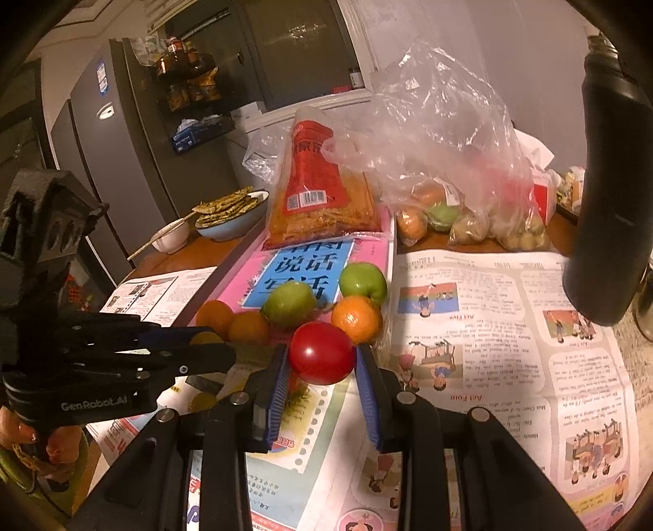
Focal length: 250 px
Between the spot at pixel (123, 360) and the spot at pixel (446, 213), the one that comes first in depth is the spot at pixel (123, 360).
The spot at pixel (240, 322) lies at roughly 0.21 meters from the camera.
The spot at pixel (452, 273) is at a depth of 0.25 meters.
In this image, the depth of the spot at pixel (405, 266) is roughly 0.28 meters.
